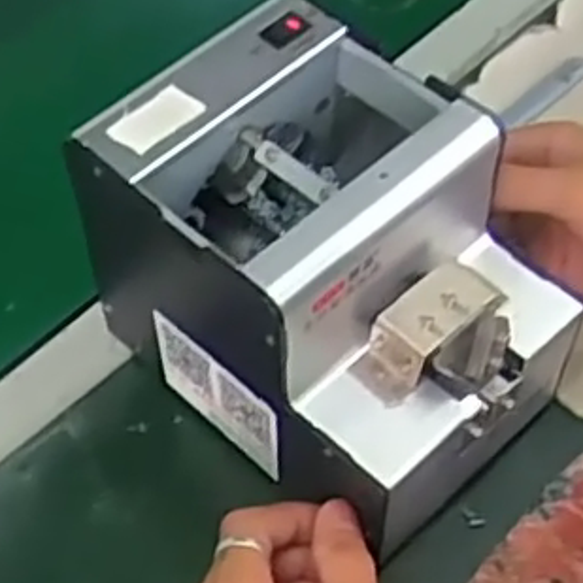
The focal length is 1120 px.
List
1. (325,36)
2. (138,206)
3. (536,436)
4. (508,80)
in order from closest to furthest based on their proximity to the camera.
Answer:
1. (138,206)
2. (325,36)
3. (536,436)
4. (508,80)

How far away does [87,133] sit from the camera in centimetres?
44.3

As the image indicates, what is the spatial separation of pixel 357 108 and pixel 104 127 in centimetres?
12.0

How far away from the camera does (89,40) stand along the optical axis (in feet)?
3.03

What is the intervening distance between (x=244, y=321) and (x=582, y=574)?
0.17m

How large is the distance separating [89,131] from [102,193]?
0.081ft

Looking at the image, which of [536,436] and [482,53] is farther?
[482,53]

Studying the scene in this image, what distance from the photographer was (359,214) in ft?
1.38

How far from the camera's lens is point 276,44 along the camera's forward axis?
0.47 m

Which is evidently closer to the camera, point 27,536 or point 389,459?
point 389,459

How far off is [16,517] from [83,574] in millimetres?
41

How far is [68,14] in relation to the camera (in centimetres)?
89.3

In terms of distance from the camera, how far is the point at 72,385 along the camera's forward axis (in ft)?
1.80

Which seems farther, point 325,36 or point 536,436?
point 536,436

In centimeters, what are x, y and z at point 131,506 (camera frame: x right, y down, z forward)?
(-7.3, 9.8, 50.7)

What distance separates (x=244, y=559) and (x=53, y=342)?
19.7 cm

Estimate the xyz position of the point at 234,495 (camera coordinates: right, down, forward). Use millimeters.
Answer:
(-26, 95, 518)

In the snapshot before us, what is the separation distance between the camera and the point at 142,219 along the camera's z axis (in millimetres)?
440

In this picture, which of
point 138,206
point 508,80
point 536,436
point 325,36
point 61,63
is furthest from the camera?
point 61,63

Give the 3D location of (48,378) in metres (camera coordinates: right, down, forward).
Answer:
(-0.121, 0.043, 0.554)

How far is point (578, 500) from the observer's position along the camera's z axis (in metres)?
0.46

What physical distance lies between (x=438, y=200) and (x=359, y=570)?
0.485 ft

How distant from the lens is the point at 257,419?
475 millimetres
